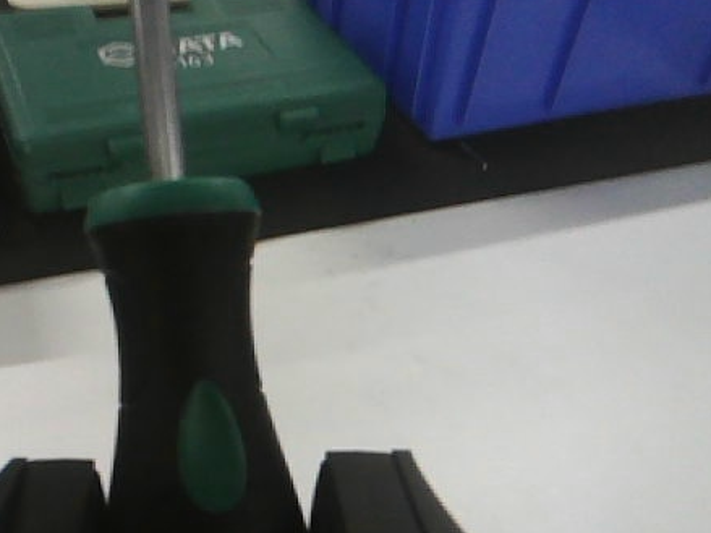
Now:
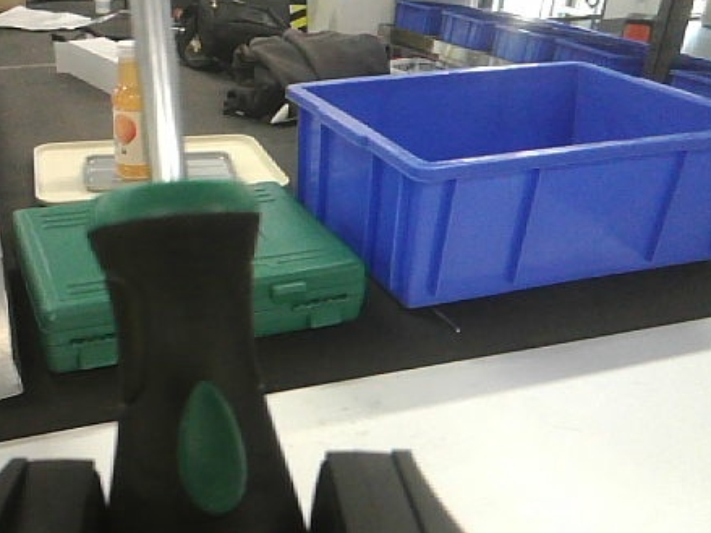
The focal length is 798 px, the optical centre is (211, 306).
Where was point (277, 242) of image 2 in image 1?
[286, 58]
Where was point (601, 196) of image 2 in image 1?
[664, 8]
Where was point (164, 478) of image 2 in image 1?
moved
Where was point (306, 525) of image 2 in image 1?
on the gripper
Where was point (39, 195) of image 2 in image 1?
out of view
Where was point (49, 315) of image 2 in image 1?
[23, 145]
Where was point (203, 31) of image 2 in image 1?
out of view
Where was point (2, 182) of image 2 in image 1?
out of view
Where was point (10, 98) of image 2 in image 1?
out of view
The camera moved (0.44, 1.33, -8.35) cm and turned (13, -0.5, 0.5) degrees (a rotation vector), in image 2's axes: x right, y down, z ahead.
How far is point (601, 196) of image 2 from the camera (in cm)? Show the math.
Same point in image 1: (664, 8)
Lens distortion: small
Without the rotation = (664, 8) rotated by (-13, 0.5, -0.5) degrees = (646, 197)
Disparity in x = 646 - 601 = 45 px
Pixels from centre = 646 - 211 = 435 px
Depth = (focal length * move right - pixels from centre * move ahead) / disparity = (798 * 0.44 - 435 * (-8.35)) / 45 = (351.12 - (-3632.25)) / 45 = 3983.37 / 45 = 88.5 cm
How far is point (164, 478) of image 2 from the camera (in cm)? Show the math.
Same point in image 1: it moved, so can't triangulate
Depth ~ 10.3 cm
